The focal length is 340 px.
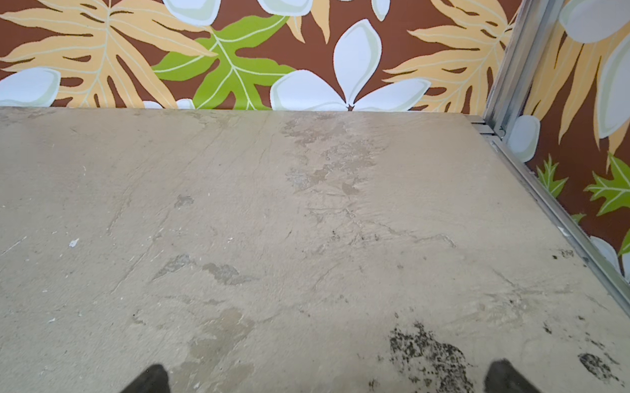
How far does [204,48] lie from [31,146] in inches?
8.57

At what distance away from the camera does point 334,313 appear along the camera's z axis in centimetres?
23.2

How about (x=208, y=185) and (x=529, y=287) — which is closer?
(x=529, y=287)

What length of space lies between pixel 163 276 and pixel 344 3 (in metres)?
0.355

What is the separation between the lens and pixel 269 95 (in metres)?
0.484

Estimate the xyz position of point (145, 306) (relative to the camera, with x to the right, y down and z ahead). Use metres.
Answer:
(-0.113, 0.069, 0.233)

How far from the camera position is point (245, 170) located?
351mm

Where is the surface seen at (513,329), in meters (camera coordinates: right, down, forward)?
(0.134, 0.084, 0.226)

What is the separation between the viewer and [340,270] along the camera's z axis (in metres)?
0.259

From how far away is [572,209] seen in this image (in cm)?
38.6

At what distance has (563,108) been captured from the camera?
39.7cm

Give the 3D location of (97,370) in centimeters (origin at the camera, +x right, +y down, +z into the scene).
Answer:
(-12.5, 9.4, 20.2)

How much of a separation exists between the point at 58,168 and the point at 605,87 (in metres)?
0.560

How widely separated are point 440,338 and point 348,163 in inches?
7.68

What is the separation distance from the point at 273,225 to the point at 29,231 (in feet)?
0.636

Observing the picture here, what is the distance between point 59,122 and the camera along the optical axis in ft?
1.354

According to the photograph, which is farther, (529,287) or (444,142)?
(444,142)

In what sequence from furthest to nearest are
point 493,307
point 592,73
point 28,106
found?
point 28,106 → point 592,73 → point 493,307

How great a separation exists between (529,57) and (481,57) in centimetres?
5.7

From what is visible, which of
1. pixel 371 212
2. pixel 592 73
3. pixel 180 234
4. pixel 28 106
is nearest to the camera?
pixel 180 234

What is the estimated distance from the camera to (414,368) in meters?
0.206

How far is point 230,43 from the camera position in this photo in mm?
440

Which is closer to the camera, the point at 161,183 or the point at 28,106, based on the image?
the point at 161,183
